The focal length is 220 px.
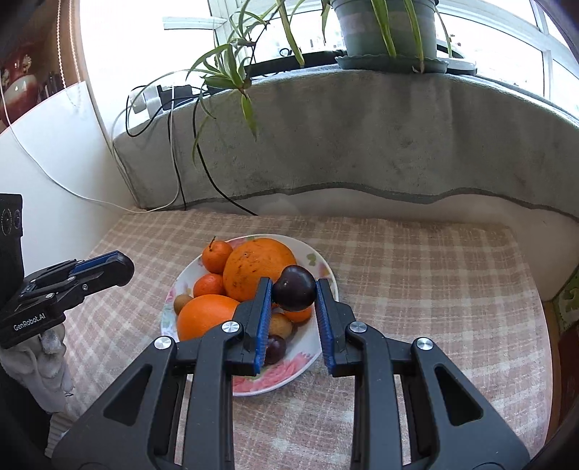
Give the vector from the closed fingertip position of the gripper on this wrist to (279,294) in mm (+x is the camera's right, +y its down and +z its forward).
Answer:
(-7, -2, -17)

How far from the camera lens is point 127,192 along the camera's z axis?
1.569ft

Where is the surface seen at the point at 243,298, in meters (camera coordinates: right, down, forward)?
(-0.041, 0.060, 0.181)

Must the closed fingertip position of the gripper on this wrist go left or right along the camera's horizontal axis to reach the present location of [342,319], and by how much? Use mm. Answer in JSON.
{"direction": "right", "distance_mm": 20}

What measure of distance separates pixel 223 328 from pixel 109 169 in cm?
58.5

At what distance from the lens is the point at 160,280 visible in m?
0.279

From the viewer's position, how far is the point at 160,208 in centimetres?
46.6

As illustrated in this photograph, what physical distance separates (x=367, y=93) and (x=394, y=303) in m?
0.223

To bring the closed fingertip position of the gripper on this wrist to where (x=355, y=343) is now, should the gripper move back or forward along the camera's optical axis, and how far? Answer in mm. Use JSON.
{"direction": "back", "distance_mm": 57}

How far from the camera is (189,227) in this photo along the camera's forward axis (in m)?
0.365

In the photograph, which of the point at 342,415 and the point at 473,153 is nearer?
the point at 342,415

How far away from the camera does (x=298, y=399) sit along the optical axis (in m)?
0.143

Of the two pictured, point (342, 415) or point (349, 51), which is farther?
point (349, 51)

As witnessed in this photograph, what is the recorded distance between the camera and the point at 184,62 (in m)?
0.609

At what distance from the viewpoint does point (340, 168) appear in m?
0.279

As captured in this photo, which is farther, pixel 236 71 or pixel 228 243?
pixel 228 243

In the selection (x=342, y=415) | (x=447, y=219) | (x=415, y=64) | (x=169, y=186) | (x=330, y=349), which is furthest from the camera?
(x=169, y=186)

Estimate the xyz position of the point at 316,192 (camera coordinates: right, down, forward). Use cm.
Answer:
(3.7, -5.2, 32.0)

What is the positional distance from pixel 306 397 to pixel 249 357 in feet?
0.412

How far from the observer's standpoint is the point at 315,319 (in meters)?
0.179

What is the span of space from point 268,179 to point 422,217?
0.760 feet

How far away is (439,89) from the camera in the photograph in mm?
164

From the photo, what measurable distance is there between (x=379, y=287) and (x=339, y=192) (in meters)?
0.147

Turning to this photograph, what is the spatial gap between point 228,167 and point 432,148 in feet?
0.953

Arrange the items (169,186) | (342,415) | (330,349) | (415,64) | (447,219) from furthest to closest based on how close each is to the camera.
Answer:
(169,186)
(447,219)
(415,64)
(342,415)
(330,349)

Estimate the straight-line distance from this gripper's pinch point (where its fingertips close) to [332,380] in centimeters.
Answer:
9.9

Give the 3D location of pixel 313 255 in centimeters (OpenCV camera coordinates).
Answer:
(2.3, 2.7, 22.3)
